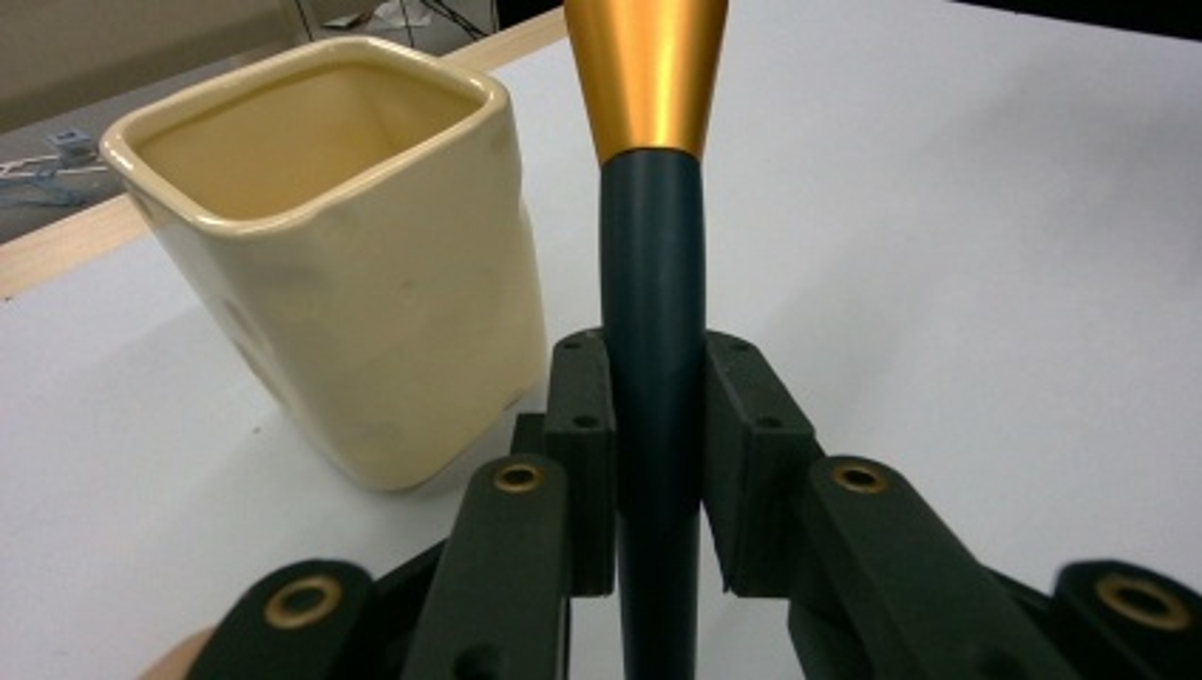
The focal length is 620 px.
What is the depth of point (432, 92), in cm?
17.9
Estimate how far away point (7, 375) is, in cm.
24.7
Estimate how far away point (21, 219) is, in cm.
153.0
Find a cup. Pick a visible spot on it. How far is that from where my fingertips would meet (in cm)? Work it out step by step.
Where the fingertips would meet: at (653, 381), depth ≈ 11.4 cm
Cup: at (318, 171), depth ≈ 20.2 cm
Forward = object depth − fingertip depth = 20.2 − 11.4 = 8.8 cm
Right of the fingertips ≈ -10.3 cm
Down from the fingertips ≈ -6.3 cm
Straight-line distance = √(forward² + right² + down²) = √(8.8² + (-10.3)² + (-6.3)²) = 14.9 cm
